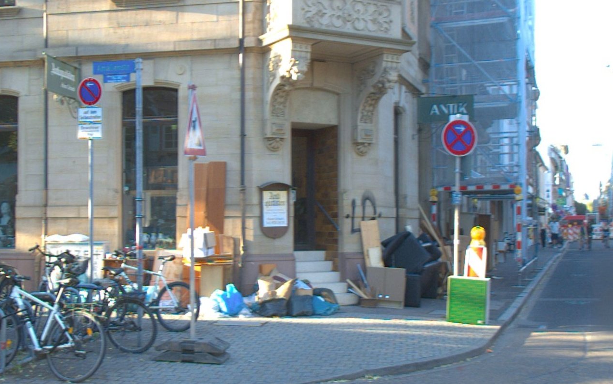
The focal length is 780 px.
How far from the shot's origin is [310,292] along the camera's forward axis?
43.5 ft

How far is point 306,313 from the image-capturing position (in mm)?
12673

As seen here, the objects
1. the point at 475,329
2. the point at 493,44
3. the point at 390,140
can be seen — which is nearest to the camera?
the point at 475,329

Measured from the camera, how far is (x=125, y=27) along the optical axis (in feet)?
47.2

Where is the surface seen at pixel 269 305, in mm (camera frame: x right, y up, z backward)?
(-605, -1774, -12733)

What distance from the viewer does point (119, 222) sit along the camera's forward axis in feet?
46.9

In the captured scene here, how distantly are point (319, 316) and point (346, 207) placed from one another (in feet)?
9.22

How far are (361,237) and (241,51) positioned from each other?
13.3 feet

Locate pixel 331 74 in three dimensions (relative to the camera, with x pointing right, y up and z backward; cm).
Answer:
(47, 212, -1486)

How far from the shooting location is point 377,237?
15.1 metres

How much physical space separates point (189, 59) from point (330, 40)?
104 inches

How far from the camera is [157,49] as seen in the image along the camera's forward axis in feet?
46.3

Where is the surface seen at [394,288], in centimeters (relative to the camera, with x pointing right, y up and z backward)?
(161, -170, -1450)

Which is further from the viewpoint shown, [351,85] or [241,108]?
[351,85]

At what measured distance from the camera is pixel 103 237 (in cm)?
1431

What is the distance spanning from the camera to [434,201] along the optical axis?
19.9m

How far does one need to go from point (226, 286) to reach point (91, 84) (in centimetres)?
408

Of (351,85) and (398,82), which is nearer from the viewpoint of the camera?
(351,85)

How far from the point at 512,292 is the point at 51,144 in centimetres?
1054

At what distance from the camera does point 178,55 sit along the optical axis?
14170 mm

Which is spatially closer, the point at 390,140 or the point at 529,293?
the point at 390,140

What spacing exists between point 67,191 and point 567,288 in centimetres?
1303

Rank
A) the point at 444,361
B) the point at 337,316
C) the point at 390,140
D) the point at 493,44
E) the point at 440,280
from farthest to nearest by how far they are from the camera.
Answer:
the point at 493,44, the point at 440,280, the point at 390,140, the point at 337,316, the point at 444,361
